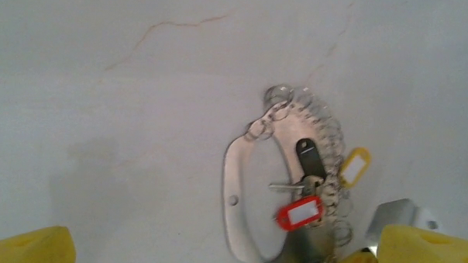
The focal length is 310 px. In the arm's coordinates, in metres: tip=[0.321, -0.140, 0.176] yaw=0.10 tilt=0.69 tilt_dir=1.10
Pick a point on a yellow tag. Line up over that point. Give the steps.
Yellow tag: at (353, 165)
Where the gripper would land: (144, 194)
Offset right in the image ~ 0.214 m
Offset up in the image ~ 0.018 m
Image right, in the arm's axes = (cos(yaw), sin(yaw)) = (cos(0.10), sin(0.10)) = (0.995, 0.100)
Image up, in the arm's axes = (-sin(yaw), cos(yaw)) = (-0.100, 0.995)
Move = offset right * image right + offset up * image up = 0.214 * (0.995, 0.100) + 0.018 * (-0.100, 0.995) = (0.211, 0.039) m
New position = tip + move = (0.321, -0.140) + (0.211, 0.039) = (0.532, -0.101) m
Length of the move = sqrt(0.211**2 + 0.039**2) = 0.215 m
Already lined up (within 0.02 m)? 0.215 >= 0.02, so no
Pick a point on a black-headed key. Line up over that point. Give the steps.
Black-headed key: at (307, 160)
Where the gripper would land: (144, 194)
Offset right in the image ~ 0.151 m
Offset up in the image ~ 0.025 m
Image right, in the arm's axes = (cos(yaw), sin(yaw)) = (cos(0.10), sin(0.10)) = (0.995, 0.100)
Image up, in the arm's axes = (-sin(yaw), cos(yaw)) = (-0.100, 0.995)
Move = offset right * image right + offset up * image up = 0.151 * (0.995, 0.100) + 0.025 * (-0.100, 0.995) = (0.148, 0.040) m
New position = tip + move = (0.321, -0.140) + (0.148, 0.040) = (0.469, -0.100) m
Length of the move = sqrt(0.148**2 + 0.040**2) = 0.153 m
Already lined up (within 0.02 m)? 0.153 >= 0.02, so no
